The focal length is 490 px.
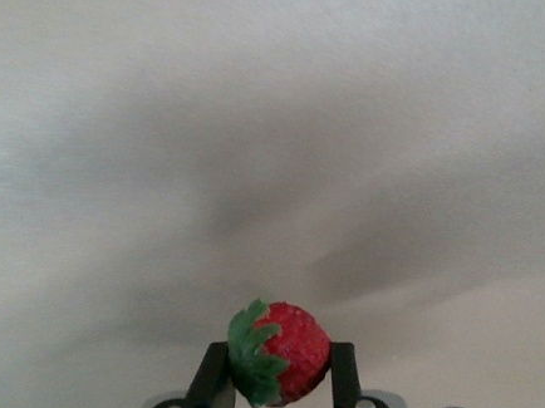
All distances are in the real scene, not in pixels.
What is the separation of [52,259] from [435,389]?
0.17 metres

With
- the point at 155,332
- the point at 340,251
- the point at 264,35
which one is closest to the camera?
the point at 264,35

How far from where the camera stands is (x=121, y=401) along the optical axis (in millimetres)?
223

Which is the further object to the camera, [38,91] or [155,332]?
[155,332]

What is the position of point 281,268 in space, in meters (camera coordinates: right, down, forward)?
(0.004, 0.025, 0.194)

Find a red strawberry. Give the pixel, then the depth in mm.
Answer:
(285,354), 142 mm

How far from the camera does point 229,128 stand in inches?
6.97

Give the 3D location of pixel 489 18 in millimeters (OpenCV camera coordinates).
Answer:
(73, -62, 155)

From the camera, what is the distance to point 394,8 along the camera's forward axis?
0.517 feet

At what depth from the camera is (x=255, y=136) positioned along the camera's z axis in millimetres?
177

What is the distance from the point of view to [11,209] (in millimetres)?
195

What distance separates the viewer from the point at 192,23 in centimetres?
16.6

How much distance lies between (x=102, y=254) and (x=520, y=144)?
0.17m

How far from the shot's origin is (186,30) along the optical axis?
16.7 cm

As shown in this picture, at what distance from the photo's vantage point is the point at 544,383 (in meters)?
0.20

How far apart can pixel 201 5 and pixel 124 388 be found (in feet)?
0.54

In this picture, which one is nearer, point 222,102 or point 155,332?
point 222,102

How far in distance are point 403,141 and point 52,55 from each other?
128 mm
